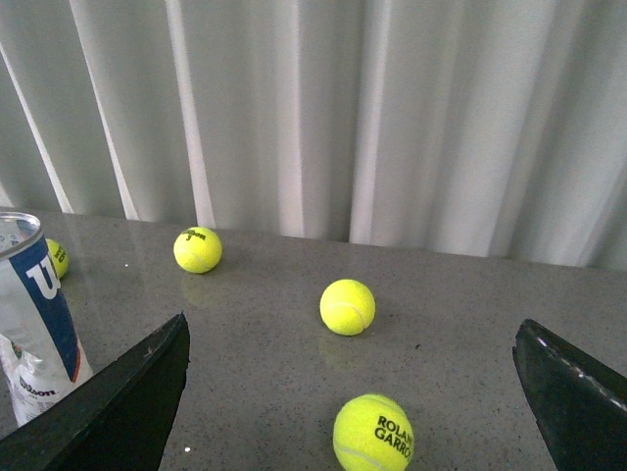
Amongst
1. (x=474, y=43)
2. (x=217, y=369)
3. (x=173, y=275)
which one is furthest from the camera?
(x=173, y=275)

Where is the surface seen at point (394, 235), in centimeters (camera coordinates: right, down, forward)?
(13.9, -0.9, 67.7)

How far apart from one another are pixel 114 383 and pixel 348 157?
58.3 centimetres

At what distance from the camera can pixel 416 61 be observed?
52.4 centimetres

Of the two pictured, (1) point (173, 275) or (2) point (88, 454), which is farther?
(1) point (173, 275)

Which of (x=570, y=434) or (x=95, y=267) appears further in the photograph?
(x=95, y=267)

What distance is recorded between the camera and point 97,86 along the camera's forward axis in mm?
583

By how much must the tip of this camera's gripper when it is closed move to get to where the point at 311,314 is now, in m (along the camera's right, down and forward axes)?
(-0.012, 0.076, 0.418)

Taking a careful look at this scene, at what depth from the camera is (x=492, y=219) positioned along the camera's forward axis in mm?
618

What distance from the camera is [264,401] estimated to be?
0.40 m

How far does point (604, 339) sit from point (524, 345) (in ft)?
1.70

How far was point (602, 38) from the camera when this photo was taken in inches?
19.44

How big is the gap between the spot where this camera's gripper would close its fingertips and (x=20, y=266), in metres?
0.24

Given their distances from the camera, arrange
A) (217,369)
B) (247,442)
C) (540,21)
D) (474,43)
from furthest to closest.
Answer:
(474,43) > (540,21) > (217,369) > (247,442)

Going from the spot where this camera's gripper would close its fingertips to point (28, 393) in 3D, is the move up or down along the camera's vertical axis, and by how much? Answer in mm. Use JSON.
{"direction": "down", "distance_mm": 96}

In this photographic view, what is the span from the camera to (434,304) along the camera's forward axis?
0.54 m

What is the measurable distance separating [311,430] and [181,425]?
125mm

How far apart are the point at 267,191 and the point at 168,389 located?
2.008 feet

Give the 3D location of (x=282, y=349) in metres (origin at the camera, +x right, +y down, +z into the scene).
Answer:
(-0.037, 0.130, 0.463)

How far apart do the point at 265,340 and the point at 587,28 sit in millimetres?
566

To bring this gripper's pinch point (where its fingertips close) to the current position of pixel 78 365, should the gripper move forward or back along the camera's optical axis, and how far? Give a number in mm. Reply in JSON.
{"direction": "forward", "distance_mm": 212}

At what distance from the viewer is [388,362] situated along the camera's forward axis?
1.475 feet

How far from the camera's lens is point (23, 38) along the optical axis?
1.907 ft

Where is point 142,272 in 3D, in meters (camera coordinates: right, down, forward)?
(-0.261, 0.049, 0.591)

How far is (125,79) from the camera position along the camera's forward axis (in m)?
0.60

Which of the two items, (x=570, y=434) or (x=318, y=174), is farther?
(x=318, y=174)

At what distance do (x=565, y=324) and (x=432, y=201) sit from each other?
26.0 centimetres
